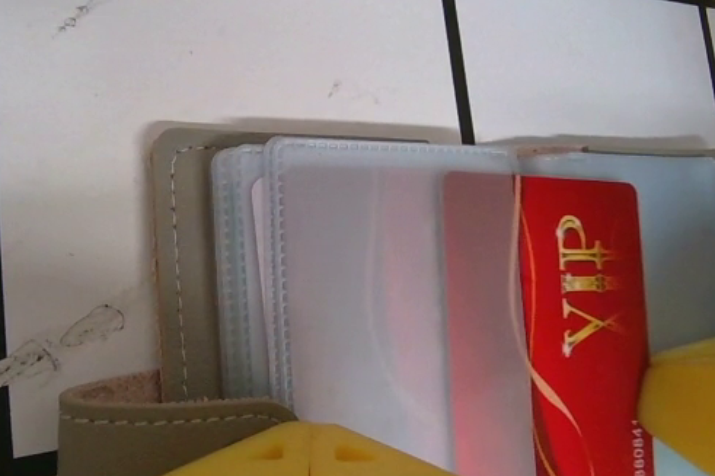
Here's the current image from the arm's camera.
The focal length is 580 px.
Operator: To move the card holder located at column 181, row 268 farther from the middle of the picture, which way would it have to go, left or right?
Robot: left
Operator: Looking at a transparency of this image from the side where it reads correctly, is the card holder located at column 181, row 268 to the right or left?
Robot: left
